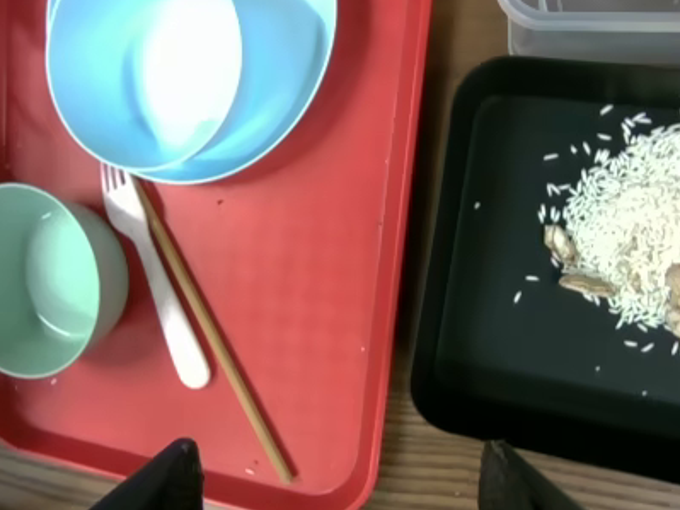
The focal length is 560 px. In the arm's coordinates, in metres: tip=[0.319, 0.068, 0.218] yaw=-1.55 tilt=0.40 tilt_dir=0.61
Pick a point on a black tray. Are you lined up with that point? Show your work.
Black tray: pixel (481, 299)
Where the gripper would land: (431, 292)
Gap right in the picture ≈ 0.027 m
Gap up in the picture ≈ -0.005 m
Picture right, in the arm's axes = (cos(yaw), sin(yaw)) = (cos(-1.55), sin(-1.55)) = (0.021, -1.000)
Picture up, in the arm's axes = (-sin(yaw), cos(yaw)) = (1.000, 0.021)
Move = gap right × picture right + gap up × picture up = 0.027 × (0.021, -1.000) + (-0.005) × (1.000, 0.021) = (-0.004, -0.027) m
Goal = tip + move = (0.319, 0.068) + (-0.004, -0.027) = (0.315, 0.041) m
Length of the move = √((-0.004)² + (-0.027)²) = 0.027 m
Lined up (within 0.02 m)? 0.027 ≥ 0.02, so no
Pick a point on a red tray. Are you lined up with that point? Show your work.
Red tray: pixel (362, 214)
Where the gripper would land: (431, 292)
Gap right in the picture ≈ -0.041 m
Gap up in the picture ≈ 0.042 m
Picture right, in the arm's axes = (cos(yaw), sin(yaw)) = (cos(-1.55), sin(-1.55)) = (0.021, -1.000)
Picture up, in the arm's axes = (-sin(yaw), cos(yaw)) = (1.000, 0.021)
Move = gap right × picture right + gap up × picture up = -0.041 × (0.021, -1.000) + 0.042 × (1.000, 0.021) = (0.041, 0.042) m
Goal = tip + move = (0.319, 0.068) + (0.041, 0.042) = (0.360, 0.110) m
Length of the move = √(0.041² + 0.042²) = 0.059 m
Lined up (within 0.02 m)? 0.059 ≥ 0.02, so no
